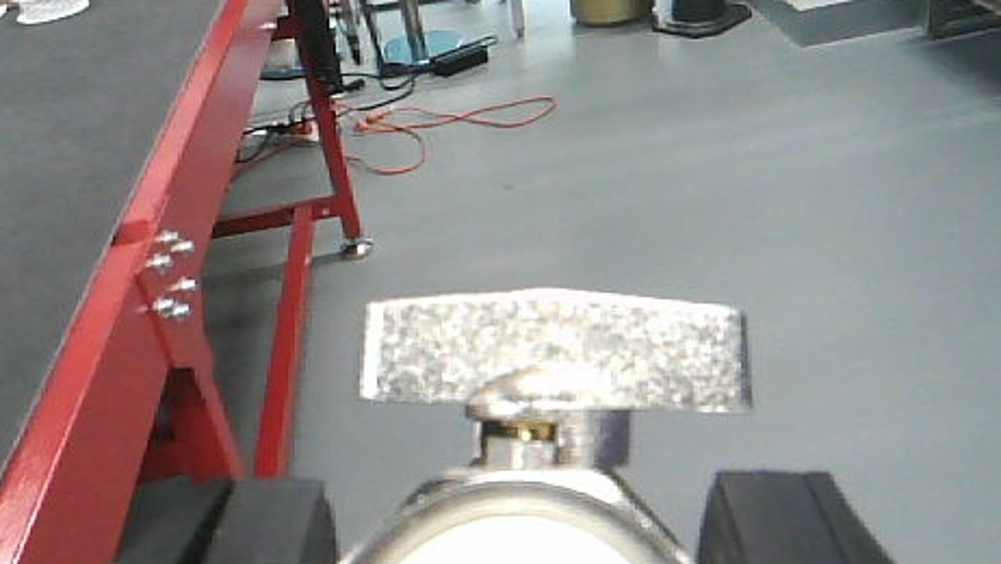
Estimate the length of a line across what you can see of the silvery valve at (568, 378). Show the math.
Physical size ≈ 5.9 cm
Edge pixels: (362, 378), (748, 378)
Size in pixels = 748 - 362 = 386 px
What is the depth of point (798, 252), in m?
2.196
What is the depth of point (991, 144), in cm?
247.4
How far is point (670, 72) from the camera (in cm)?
315.5
